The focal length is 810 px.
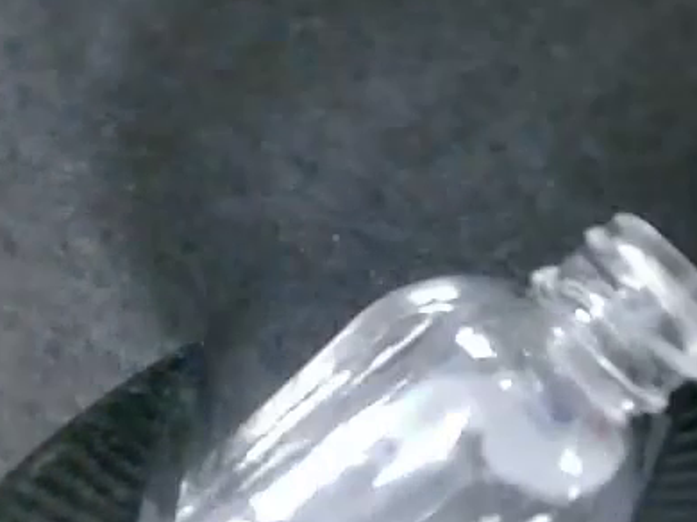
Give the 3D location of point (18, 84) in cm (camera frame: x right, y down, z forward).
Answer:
(-4.0, -2.1, 9.6)

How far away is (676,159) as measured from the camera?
107mm

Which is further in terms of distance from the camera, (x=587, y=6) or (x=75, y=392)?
(x=75, y=392)

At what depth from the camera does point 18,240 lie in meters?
0.11

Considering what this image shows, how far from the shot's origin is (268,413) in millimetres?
124

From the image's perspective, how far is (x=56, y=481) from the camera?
0.314 ft

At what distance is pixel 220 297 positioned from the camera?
0.12 meters

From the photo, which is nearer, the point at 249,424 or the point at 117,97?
the point at 117,97

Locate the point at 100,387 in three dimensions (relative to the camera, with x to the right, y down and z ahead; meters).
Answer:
(-0.040, 0.020, 0.128)

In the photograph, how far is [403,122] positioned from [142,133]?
0.03 metres

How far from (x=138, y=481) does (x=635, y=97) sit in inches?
2.99

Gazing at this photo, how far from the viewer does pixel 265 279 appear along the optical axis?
0.12 metres

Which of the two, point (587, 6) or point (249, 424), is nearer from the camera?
point (587, 6)

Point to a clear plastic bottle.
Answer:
[433, 467]

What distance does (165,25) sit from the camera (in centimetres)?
9.3

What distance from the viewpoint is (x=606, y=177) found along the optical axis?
109mm

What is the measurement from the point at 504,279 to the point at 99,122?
58 millimetres

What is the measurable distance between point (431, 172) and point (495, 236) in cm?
1.4
